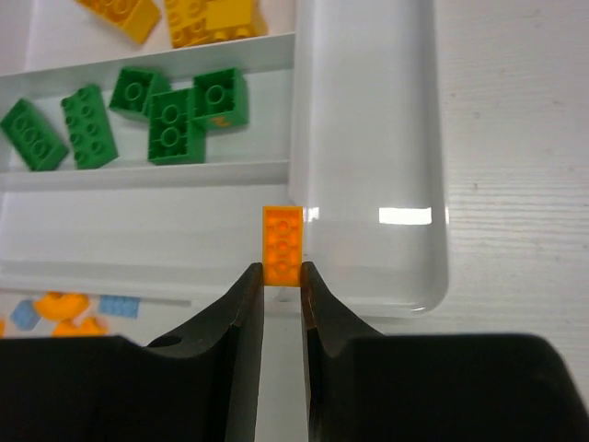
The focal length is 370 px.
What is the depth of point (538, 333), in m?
0.19
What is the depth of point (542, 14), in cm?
21.6
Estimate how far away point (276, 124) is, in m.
0.24
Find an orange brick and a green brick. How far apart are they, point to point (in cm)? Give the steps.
Orange brick: pixel (282, 221), depth ≈ 14.3 cm
Green brick: pixel (29, 133), depth ≈ 28.8 cm
Offset across the image ≈ 22.0 cm
Depth offset = 28.8 - 14.3 = 14.5 cm
Straight-line distance = √(offset across the image² + depth offset²) = √(22.0² + 14.5²) = 26.3 cm
